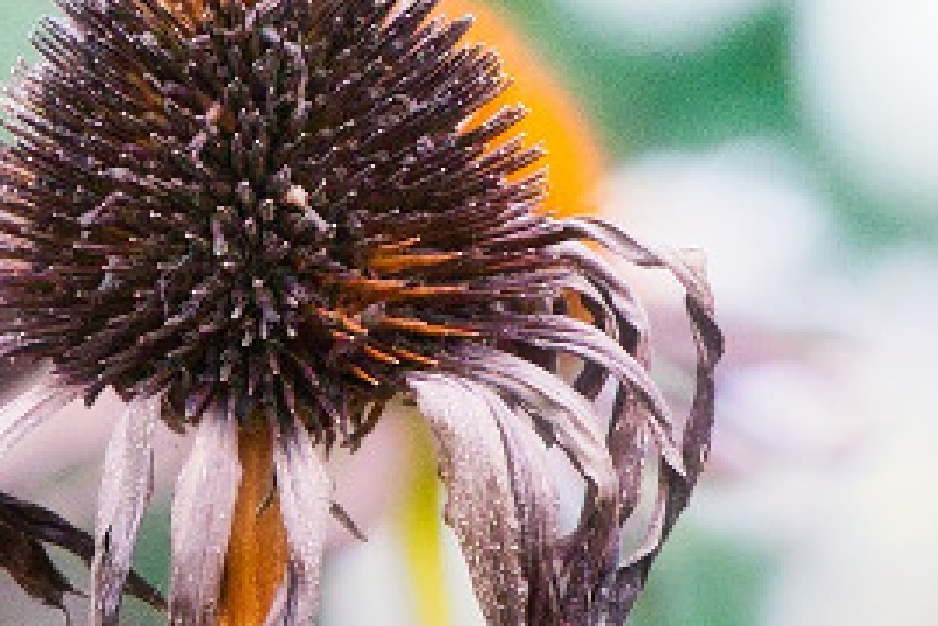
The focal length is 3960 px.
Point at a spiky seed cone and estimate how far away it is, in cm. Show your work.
Position in the image: (257, 166)
Endpoints: (61, 5), (495, 340)
Apparent size = √((495 − 61)² + (340 − 5)²) = 548 px
Actual size ≈ 2.9 cm
Distance = focal length × actual size ÷ apparent size = 3960 × 2.9 ÷ 548 = 21.0 cm
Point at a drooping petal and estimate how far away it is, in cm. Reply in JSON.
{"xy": [110, 606], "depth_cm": 20.0}
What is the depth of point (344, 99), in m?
0.212
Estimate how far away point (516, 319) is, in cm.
21.5
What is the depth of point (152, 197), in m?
0.210
